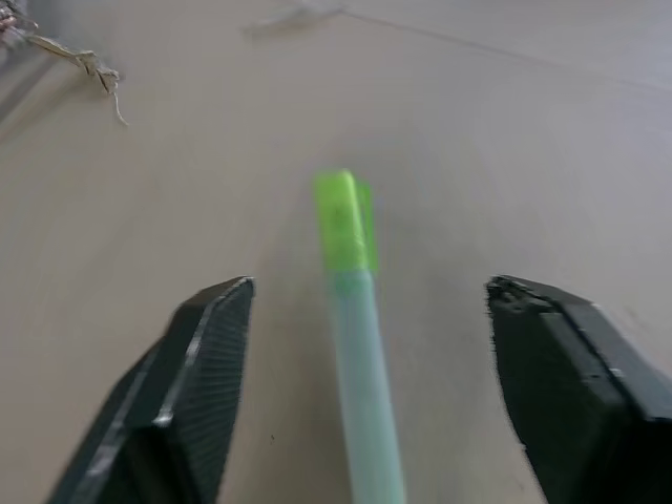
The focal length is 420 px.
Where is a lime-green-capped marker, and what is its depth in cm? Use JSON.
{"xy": [352, 290], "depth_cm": 11.2}
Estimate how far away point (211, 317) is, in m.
0.076
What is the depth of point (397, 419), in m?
0.110
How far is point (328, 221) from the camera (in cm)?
12.1
